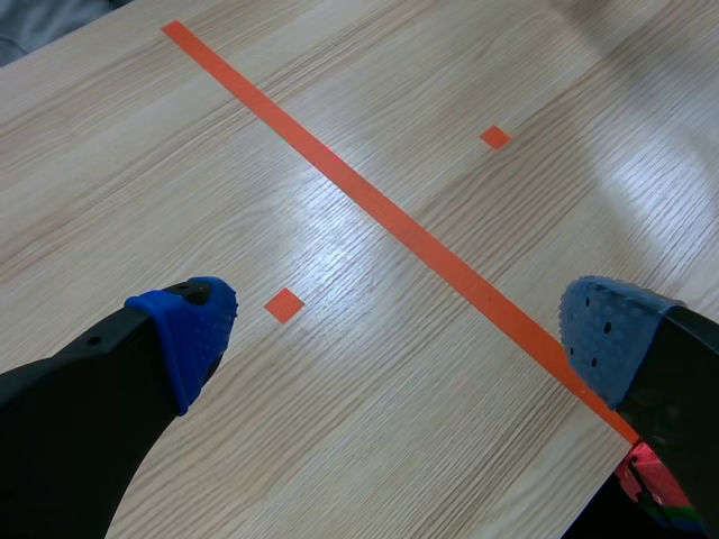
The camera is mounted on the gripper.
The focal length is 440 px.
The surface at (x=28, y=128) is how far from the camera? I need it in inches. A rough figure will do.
Approx. 15 inches.
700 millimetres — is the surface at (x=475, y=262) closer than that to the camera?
Yes.
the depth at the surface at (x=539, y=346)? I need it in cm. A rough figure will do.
Approx. 28 centimetres.
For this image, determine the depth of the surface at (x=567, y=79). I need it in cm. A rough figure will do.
Approx. 38 centimetres.
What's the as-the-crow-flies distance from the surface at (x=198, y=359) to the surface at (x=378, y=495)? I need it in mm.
Approx. 189 millimetres.
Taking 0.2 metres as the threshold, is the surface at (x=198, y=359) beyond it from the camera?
No.
